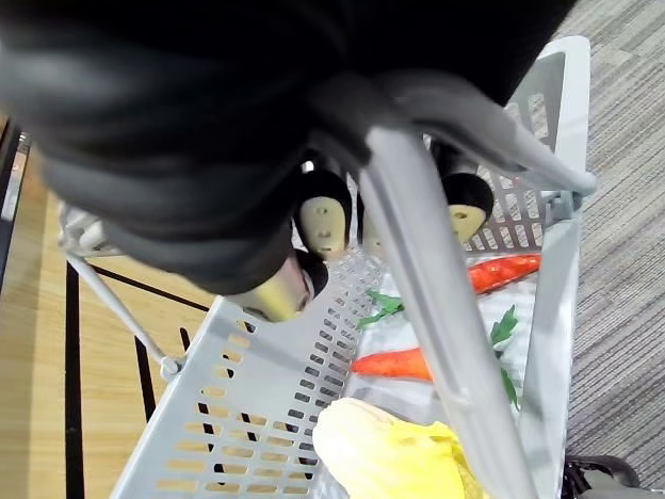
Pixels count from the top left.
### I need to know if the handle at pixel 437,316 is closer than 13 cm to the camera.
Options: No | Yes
Yes

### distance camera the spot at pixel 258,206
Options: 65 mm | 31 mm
65 mm

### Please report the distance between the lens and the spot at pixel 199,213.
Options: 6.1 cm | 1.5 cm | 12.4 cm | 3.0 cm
6.1 cm

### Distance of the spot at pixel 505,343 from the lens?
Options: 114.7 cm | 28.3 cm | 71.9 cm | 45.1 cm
28.3 cm

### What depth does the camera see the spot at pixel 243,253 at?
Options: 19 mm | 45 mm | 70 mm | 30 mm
70 mm

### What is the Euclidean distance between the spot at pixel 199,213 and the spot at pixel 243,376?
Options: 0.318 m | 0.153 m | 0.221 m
0.221 m

